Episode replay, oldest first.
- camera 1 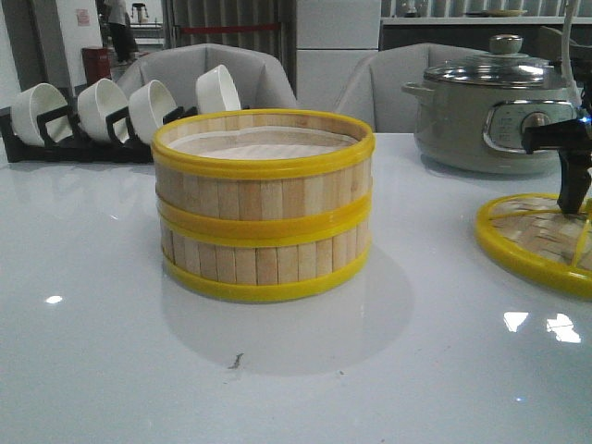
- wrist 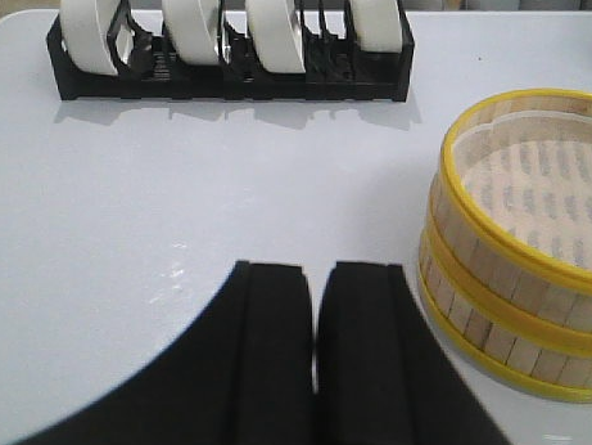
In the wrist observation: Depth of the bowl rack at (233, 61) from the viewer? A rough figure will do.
73 centimeters
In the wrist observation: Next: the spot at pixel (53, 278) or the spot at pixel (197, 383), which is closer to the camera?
the spot at pixel (197, 383)
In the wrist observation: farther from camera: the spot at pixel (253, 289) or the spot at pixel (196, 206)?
the spot at pixel (196, 206)
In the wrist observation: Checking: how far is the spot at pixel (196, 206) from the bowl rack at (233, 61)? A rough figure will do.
22 centimeters
